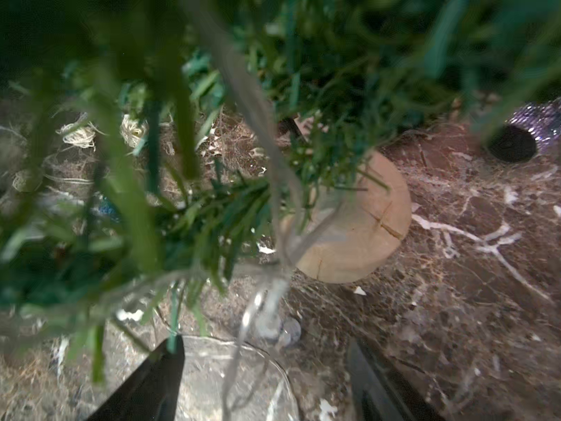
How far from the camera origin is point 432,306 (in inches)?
7.14

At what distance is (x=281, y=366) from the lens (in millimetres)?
175

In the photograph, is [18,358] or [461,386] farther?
[18,358]

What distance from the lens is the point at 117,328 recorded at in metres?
0.199

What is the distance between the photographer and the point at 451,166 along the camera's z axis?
225 mm

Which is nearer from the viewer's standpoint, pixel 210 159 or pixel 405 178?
pixel 405 178

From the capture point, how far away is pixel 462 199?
0.211 m

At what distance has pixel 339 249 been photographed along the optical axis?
6.11 inches

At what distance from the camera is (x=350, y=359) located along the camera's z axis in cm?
8.0

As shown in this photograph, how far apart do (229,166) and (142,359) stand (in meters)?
0.185

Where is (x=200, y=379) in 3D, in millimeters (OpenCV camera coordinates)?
(-63, 123, 176)

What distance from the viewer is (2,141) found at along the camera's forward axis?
0.326 m

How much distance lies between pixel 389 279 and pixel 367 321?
3.5 cm

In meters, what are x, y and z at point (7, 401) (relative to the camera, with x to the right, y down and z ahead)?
(-0.239, 0.156, 0.184)

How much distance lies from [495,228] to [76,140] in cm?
45.2

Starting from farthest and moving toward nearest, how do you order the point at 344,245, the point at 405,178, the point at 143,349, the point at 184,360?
the point at 405,178 → the point at 143,349 → the point at 344,245 → the point at 184,360

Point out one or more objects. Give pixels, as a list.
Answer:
- clear-wire string light (280, 233)

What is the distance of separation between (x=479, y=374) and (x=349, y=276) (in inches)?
3.84
